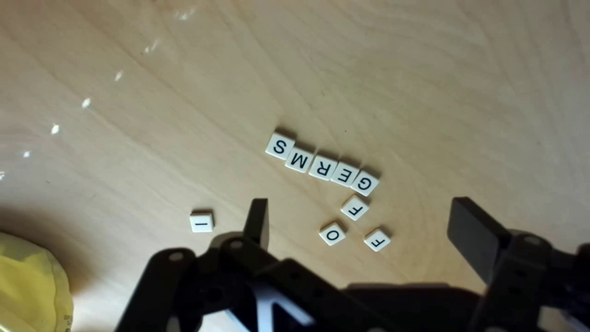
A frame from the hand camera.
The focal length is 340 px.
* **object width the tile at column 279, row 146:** 18 millimeters
